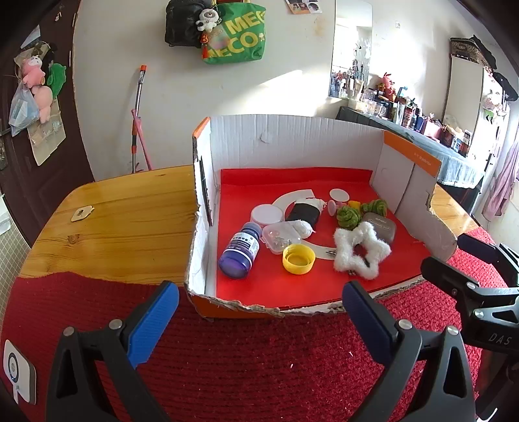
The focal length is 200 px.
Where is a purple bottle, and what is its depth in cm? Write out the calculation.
Location: (235, 263)
Edge pixels: (229, 242), (255, 257)
Size in pixels = √((255 − 229)² + (257 − 242)²) = 30 px
Real size ≈ 2.6 cm
Distance from the camera = focal length × real size ÷ size in pixels = 200 × 2.6 ÷ 30 = 17.3 cm
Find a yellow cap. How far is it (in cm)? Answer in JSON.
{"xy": [298, 257], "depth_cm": 19.2}
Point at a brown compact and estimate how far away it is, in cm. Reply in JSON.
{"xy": [384, 227], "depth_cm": 20.5}
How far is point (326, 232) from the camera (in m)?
0.229
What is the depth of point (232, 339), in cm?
13.7
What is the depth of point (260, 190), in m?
0.289
